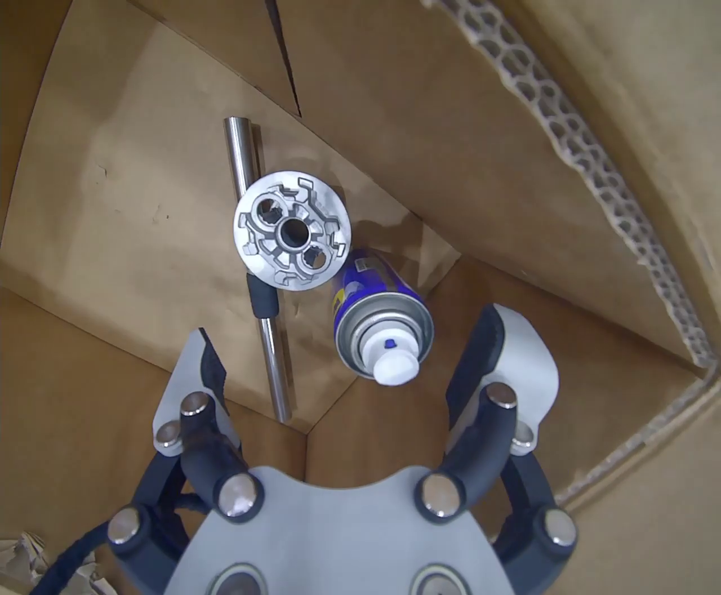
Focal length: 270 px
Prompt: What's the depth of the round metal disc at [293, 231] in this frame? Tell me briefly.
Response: Maybe 15 cm.

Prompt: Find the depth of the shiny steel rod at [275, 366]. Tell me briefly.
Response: Somewhere near 23 cm.

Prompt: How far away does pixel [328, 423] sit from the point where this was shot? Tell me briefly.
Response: Roughly 25 cm.

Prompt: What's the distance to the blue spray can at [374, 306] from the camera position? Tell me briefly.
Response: Looks like 12 cm.

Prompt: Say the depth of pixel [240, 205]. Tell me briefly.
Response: Around 14 cm.

